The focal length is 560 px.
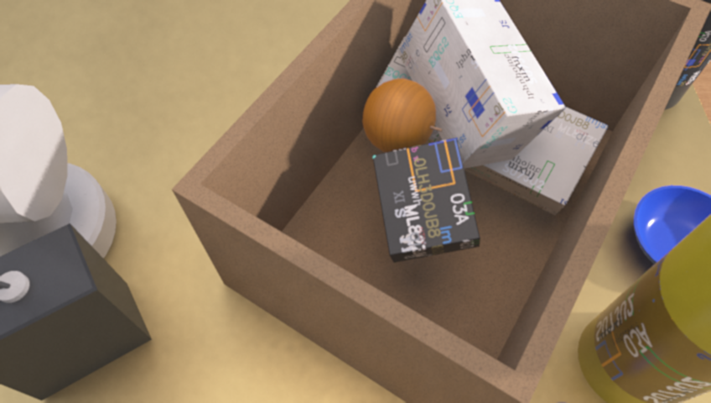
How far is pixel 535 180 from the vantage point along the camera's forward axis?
0.496 metres

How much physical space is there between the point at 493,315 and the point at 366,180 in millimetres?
183

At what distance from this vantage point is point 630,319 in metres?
0.393

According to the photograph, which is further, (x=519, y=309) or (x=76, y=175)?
(x=76, y=175)

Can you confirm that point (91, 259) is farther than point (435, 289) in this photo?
No

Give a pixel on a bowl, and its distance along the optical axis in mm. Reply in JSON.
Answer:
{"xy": [668, 217], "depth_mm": 550}

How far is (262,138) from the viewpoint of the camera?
1.389 ft

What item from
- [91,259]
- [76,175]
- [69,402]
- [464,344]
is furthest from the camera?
[76,175]

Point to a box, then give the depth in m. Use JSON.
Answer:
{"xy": [425, 201], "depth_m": 0.433}

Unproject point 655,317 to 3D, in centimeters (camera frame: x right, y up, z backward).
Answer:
(19.5, -7.5, -36.1)

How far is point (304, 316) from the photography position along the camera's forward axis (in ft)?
1.435

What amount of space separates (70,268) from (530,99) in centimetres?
36.4

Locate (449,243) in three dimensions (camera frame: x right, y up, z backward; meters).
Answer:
(0.071, -0.032, -0.419)

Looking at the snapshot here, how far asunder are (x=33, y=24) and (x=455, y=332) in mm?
636

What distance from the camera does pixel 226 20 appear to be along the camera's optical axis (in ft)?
2.308

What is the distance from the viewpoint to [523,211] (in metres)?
0.558

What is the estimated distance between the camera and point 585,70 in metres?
0.567

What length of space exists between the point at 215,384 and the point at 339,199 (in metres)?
0.210

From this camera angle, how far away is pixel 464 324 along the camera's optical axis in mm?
499
